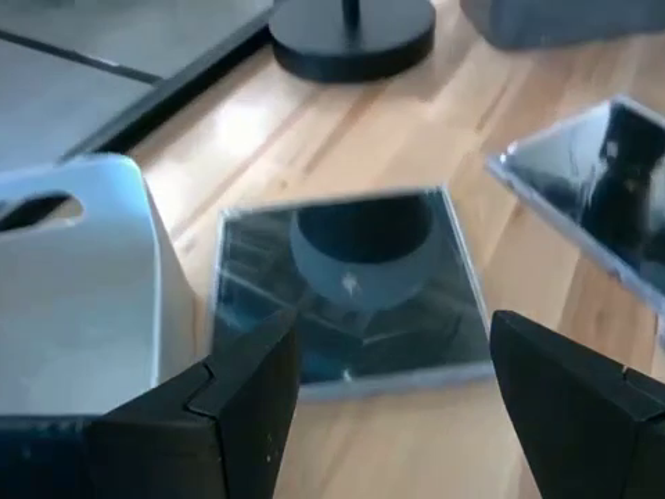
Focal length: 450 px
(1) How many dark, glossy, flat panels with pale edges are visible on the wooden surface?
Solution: Two.
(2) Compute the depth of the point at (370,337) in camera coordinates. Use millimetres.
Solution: 245
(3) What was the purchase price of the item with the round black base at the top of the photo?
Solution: Cannot be determined from the photo.
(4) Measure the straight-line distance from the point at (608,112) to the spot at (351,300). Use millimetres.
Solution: 270
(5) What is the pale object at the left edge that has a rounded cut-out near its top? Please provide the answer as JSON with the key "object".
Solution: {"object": "bin"}
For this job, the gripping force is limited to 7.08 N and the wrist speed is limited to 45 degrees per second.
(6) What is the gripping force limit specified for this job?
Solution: 7.08 N.
